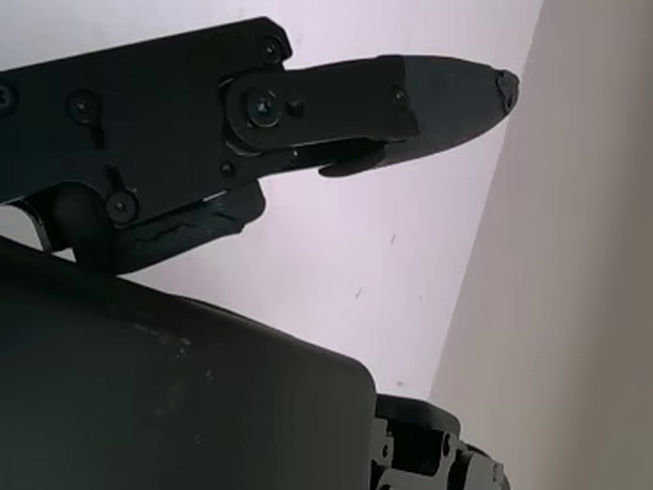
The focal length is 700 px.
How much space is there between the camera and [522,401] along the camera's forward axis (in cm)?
63.5

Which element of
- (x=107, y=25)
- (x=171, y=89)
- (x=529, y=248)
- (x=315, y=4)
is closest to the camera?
(x=171, y=89)

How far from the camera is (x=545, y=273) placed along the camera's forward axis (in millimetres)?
664

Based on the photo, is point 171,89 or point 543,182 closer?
point 171,89

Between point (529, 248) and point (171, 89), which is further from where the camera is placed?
point (529, 248)

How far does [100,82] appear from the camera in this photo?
0.08m

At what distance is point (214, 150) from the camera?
0.08 meters

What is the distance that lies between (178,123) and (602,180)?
2.164ft

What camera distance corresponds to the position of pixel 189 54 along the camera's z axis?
3.23 inches

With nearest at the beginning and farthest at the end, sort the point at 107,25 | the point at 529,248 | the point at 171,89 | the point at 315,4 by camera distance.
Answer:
the point at 171,89, the point at 107,25, the point at 315,4, the point at 529,248

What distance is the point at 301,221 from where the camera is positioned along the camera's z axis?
396 millimetres

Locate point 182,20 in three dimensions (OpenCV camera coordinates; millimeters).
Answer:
(-57, -89, 271)

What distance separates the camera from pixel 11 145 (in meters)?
0.07

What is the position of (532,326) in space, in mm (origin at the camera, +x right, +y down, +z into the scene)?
(190, 74, 654)

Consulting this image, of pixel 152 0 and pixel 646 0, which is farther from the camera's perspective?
pixel 646 0

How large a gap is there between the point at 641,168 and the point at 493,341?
0.22m

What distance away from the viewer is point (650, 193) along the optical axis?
2.162ft

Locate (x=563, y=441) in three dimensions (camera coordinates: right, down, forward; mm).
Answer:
(203, 167, 616)

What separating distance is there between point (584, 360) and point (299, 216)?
361 millimetres

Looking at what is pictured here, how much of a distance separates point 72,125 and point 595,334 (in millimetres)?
629

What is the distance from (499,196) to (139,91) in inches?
25.57

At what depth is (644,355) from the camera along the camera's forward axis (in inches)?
24.34

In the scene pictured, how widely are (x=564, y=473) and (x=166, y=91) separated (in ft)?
1.99
